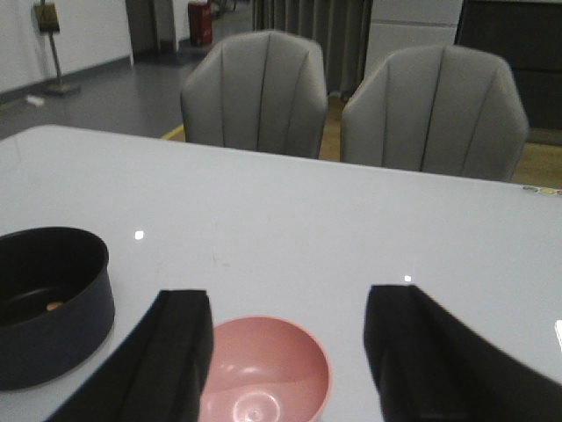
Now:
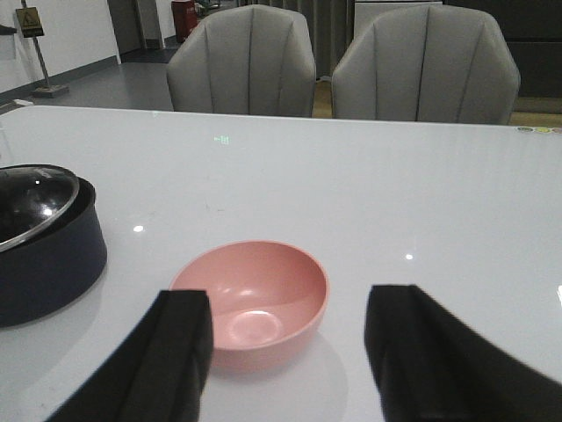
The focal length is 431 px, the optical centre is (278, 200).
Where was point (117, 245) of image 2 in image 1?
[125, 299]
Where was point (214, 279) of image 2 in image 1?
[218, 355]
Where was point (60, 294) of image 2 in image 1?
[69, 357]
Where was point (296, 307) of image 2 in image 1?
[296, 389]
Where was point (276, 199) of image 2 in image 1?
[281, 255]
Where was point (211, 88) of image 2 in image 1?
[222, 112]
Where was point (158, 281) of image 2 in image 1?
hidden
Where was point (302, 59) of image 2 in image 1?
[314, 91]
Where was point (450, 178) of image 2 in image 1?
[453, 243]
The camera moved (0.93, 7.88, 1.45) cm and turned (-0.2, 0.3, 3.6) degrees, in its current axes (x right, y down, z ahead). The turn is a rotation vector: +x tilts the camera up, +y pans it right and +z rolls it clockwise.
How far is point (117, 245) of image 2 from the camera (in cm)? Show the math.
Match in image 1: (125, 299)
Lens distortion: small
Without the rotation = (125, 299) rotated by (0.2, -0.3, -3.6) degrees = (129, 307)
Disparity in y = 307 − 245 = 62 px
Pixels from centre = 307 − 200 = 107 px
Depth = (focal length × move down − pixels from centre × move ahead) / disparity = (431 × 7.88 − 107 × 1.45) / 62 = (3396.28 − 155.15) / 62 = 3241.13 / 62 = 52.3 cm
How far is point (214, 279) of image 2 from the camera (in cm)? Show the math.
Match in image 1: (218, 355)
Lens distortion: small
Without the rotation = (218, 355) rotated by (0.2, -0.3, -3.6) degrees = (226, 357)
Disparity in y = 357 − 279 = 78 px
Pixels from centre = 357 − 200 = 157 px
Depth = (focal length × move down − pixels from centre × move ahead) / disparity = (431 × 7.88 − 157 × 1.45) / 78 = (3396.28 − 227.65) / 78 = 3168.63 / 78 = 40.6 cm
